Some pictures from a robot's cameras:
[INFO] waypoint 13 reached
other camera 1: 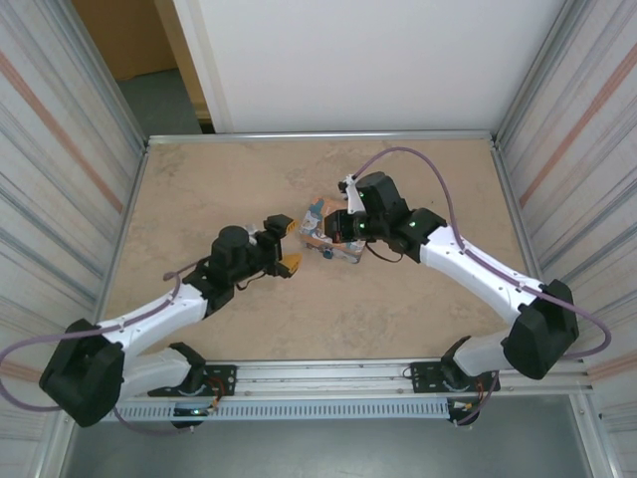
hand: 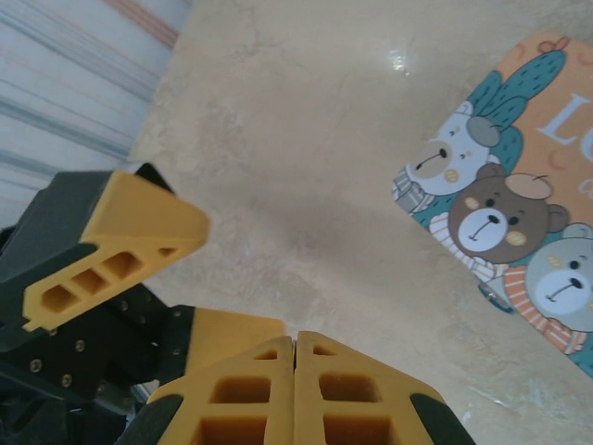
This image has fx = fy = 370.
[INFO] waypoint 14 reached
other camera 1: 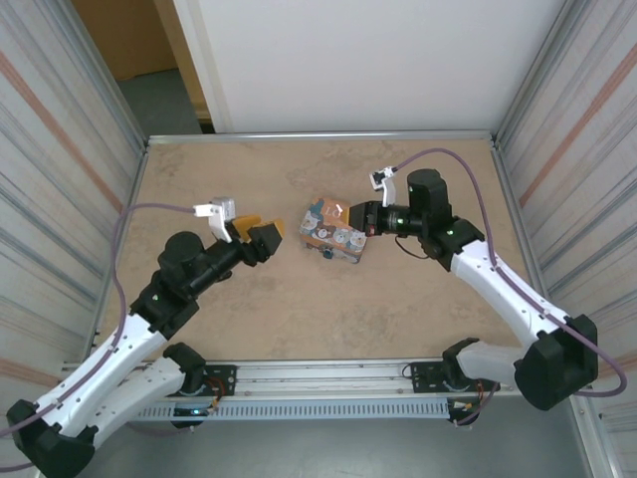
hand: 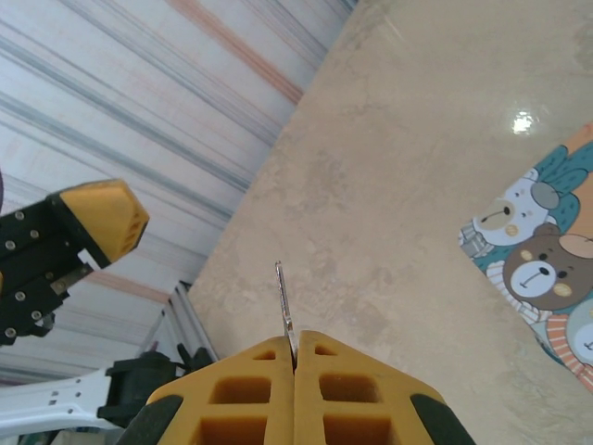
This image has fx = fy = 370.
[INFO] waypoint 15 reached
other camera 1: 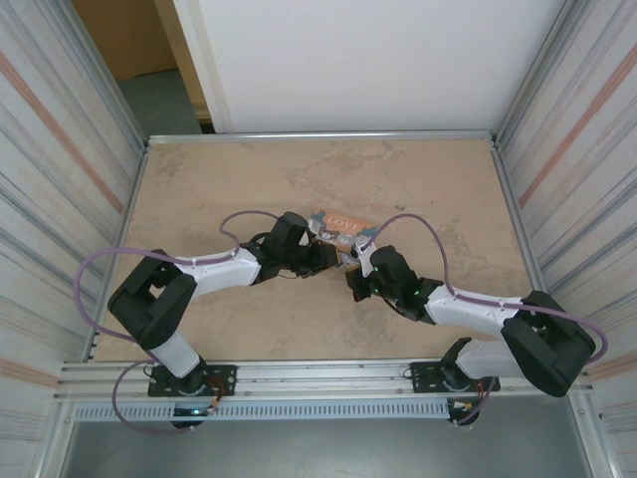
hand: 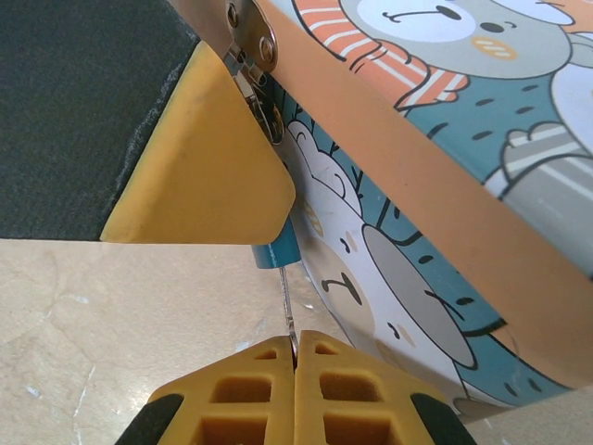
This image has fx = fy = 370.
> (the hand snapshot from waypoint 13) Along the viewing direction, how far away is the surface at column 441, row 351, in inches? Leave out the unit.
10.5
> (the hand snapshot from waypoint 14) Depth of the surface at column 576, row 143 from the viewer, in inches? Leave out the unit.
9.7
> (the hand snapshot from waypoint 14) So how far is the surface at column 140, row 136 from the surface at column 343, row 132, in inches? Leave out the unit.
14.7
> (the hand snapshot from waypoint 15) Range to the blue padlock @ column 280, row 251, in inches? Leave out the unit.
3.4
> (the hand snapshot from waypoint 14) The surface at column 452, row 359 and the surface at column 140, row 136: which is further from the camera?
surface at column 140, row 136
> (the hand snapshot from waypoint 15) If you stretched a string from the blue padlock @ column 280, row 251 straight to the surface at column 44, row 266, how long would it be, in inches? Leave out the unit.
7.4
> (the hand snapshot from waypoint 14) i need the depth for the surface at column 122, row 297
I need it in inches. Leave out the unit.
29.4
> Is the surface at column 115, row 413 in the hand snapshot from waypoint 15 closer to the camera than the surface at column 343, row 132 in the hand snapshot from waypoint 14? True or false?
true
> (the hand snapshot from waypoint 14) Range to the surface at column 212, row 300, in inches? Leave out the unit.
26.1
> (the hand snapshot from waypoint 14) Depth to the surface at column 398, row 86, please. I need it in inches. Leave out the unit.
20.6
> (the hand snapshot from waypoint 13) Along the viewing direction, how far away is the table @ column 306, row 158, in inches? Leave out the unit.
15.1
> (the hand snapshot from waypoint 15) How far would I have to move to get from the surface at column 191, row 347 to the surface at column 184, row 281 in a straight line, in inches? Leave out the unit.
1.3
